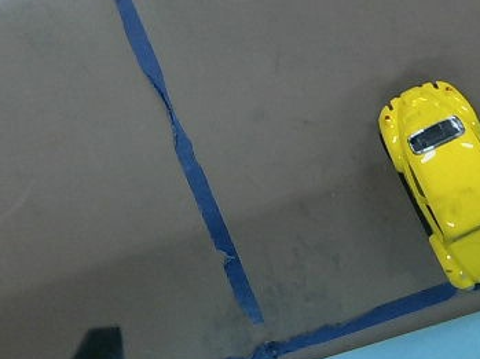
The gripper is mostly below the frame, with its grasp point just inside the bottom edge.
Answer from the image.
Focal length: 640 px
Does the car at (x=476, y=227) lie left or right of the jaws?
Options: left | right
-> right
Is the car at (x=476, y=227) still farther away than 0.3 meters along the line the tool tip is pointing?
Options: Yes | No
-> No
